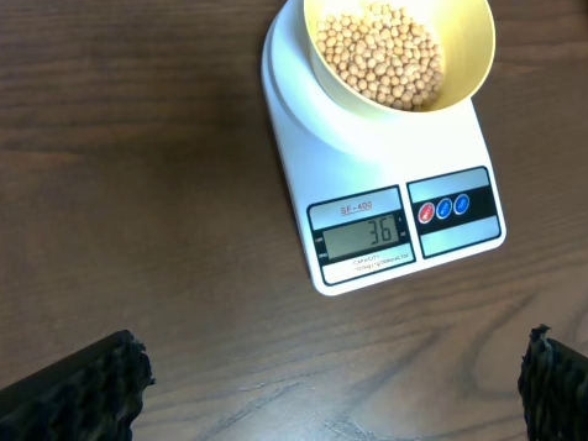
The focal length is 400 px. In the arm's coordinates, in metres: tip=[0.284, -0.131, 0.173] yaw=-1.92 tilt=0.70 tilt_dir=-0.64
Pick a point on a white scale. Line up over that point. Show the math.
White scale: at (390, 179)
Where the gripper would land: (272, 326)
Gap right in the image ~ 0.075 m
Gap up in the image ~ 0.099 m
Image right, in the arm's axes = (cos(yaw), sin(yaw)) = (cos(-1.92), sin(-1.92)) = (-0.342, -0.940)
Image up, in the arm's axes = (-sin(yaw), cos(yaw)) = (0.940, -0.342)
Move = gap right * image right + gap up * image up = 0.075 * (-0.342, -0.940) + 0.099 * (0.940, -0.342) = (0.067, -0.104) m
Target = tip + move = (0.284, -0.131) + (0.067, -0.104) = (0.351, -0.235) m
Distance to move = sqrt(0.067**2 + (-0.104)**2) = 0.124 m
Lined up to begin with (within 0.02 m)? 0.124 >= 0.02, so no
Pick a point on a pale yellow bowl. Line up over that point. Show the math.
Pale yellow bowl: at (456, 16)
Where the gripper would land: (272, 326)
Gap right in the image ~ 0.107 m
Gap up in the image ~ 0.201 m
Image right, in the arm's axes = (cos(yaw), sin(yaw)) = (cos(-1.92), sin(-1.92)) = (-0.342, -0.940)
Image up, in the arm's axes = (-sin(yaw), cos(yaw)) = (0.940, -0.342)
Move = gap right * image right + gap up * image up = 0.107 * (-0.342, -0.940) + 0.201 * (0.940, -0.342) = (0.152, -0.169) m
Target = tip + move = (0.284, -0.131) + (0.152, -0.169) = (0.436, -0.300) m
Distance to move = sqrt(0.152**2 + (-0.169)**2) = 0.227 m
Lined up to begin with (within 0.02 m)? 0.227 >= 0.02, so no
